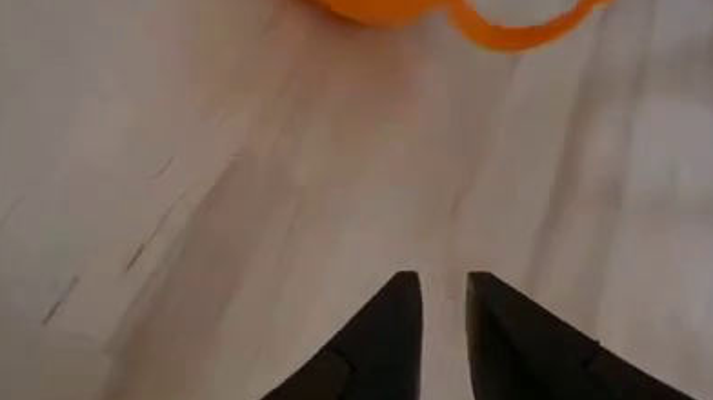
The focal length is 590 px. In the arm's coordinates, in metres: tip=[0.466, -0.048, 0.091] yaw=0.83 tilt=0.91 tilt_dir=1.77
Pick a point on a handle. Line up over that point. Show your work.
Handle: pixel (504, 39)
Going straight down, the gripper lands at: (244, 344)
Offset right in the picture ≈ 0.085 m
Offset up in the picture ≈ 0.123 m
Picture right, in the arm's axes = (cos(yaw), sin(yaw)) = (cos(0.83), sin(0.83)) = (0.675, 0.738)
Picture up, in the arm's axes = (-sin(yaw), cos(yaw)) = (-0.738, 0.675)
Move = offset right × picture right + offset up × picture up = 0.085 × (0.675, 0.738) + 0.123 × (-0.738, 0.675) = (-0.033, 0.146) m
Target = tip + move = (0.466, -0.048) + (-0.033, 0.146) = (0.433, 0.098) m
Length of the move = √((-0.033)² + 0.146²) = 0.150 m
Lined up to begin with (within 0.02 m)? 0.150 ≥ 0.02, so no
